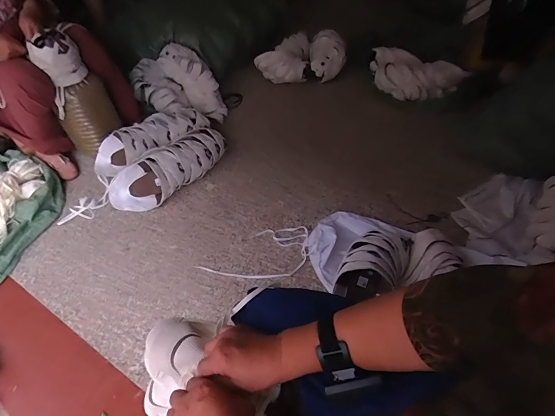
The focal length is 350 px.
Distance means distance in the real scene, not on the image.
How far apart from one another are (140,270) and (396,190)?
887 millimetres

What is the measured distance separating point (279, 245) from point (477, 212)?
60.3 centimetres

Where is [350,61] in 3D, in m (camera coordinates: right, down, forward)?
(0.306, -0.619, 1.456)

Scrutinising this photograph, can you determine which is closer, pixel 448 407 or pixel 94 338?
pixel 448 407

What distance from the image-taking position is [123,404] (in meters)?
0.832

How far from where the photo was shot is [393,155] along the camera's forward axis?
46.40 inches

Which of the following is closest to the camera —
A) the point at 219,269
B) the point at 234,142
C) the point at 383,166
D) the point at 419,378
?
the point at 419,378

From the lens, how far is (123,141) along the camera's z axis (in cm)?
129.0

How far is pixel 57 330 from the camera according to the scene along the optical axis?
0.955 meters

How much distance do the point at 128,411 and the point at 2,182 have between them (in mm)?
939

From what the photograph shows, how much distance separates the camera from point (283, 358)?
0.398 meters

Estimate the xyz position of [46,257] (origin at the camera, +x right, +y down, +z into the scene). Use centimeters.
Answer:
(-74.7, 16.0, 111.7)

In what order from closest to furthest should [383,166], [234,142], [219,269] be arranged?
[219,269]
[383,166]
[234,142]

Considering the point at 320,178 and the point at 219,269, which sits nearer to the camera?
the point at 219,269

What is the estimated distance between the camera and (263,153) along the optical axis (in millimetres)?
1329

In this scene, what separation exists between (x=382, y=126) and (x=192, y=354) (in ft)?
3.483

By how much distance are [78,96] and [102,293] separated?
70.0 cm

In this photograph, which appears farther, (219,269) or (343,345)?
(219,269)

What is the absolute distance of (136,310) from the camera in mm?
983

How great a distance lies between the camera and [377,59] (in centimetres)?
141.0

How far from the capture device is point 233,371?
0.398 meters

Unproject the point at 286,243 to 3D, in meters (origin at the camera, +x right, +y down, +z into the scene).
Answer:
(0.027, 0.112, 1.086)

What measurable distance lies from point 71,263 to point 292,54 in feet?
4.000
